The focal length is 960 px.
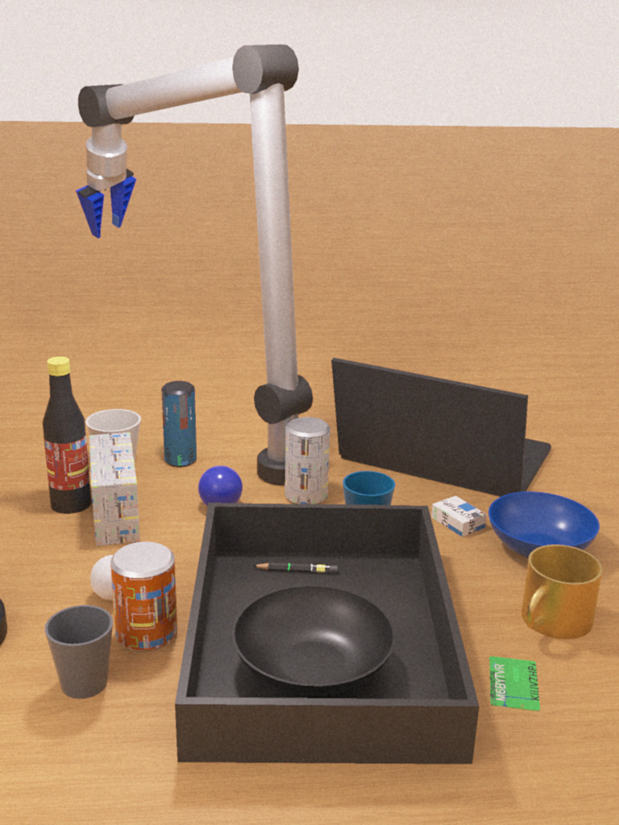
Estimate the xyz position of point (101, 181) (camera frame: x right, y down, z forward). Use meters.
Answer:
(-0.349, -0.386, 1.604)

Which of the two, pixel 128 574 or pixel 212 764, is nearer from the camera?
pixel 212 764

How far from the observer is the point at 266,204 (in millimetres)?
1367

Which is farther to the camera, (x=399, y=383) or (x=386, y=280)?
(x=386, y=280)

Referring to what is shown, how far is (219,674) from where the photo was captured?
109.1cm

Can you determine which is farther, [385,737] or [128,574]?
[128,574]

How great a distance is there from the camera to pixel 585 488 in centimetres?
152.6

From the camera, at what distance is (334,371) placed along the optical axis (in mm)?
1498

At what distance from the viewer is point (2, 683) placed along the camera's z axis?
3.522ft

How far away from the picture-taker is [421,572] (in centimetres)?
129.1

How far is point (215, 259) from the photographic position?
274.4 centimetres

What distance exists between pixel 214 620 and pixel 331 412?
0.663 meters

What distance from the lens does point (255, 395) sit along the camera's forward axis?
148.6 centimetres

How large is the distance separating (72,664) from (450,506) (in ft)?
2.029

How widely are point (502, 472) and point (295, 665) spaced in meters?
0.517

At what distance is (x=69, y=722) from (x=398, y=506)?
0.516m

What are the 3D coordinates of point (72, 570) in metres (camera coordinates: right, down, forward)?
(-0.317, 0.211, 1.283)

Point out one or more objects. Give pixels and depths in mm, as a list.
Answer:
- can (179, 423): 1526 mm
- bottle (65, 443): 1371 mm
